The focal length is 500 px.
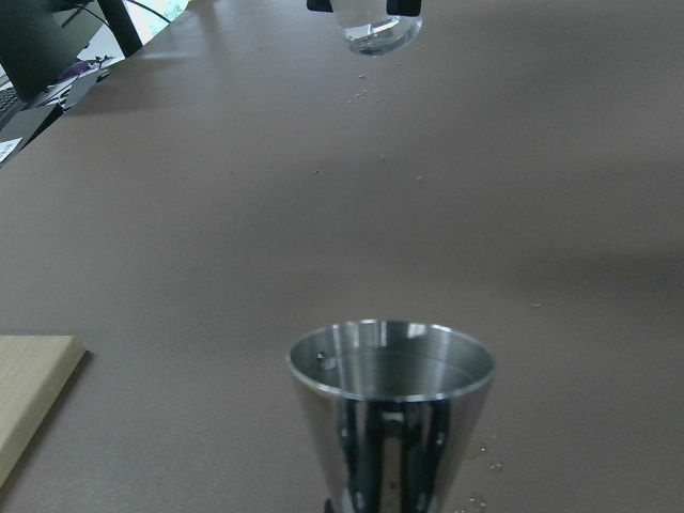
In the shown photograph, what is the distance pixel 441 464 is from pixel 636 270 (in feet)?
0.91

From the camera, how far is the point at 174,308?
0.38 metres

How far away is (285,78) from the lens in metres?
0.69

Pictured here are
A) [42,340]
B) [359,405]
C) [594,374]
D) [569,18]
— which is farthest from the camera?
[569,18]

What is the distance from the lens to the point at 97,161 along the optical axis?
0.60m

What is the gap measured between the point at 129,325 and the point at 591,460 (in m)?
0.32

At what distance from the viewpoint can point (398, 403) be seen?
9.3 cm

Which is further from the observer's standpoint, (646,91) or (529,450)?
(646,91)

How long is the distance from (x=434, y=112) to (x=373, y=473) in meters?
0.48

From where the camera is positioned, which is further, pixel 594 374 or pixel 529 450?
pixel 594 374

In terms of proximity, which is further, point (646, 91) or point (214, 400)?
point (646, 91)

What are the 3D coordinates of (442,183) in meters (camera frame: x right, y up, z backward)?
(0.088, 0.067, -0.435)

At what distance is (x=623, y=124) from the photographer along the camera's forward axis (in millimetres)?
449

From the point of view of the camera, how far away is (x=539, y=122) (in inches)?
18.81

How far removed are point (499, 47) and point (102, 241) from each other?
1.695 feet

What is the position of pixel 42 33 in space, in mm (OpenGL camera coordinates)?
(-478, 359, -786)

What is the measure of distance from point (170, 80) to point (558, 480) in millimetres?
753

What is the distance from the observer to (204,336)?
352 millimetres

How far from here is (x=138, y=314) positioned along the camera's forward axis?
382 millimetres

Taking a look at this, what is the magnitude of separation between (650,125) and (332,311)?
0.33 meters

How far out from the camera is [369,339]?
5.24 inches

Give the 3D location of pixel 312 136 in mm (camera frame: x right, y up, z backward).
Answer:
(-33, 135, -546)

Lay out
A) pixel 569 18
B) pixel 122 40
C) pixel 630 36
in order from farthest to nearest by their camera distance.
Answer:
pixel 122 40 → pixel 569 18 → pixel 630 36
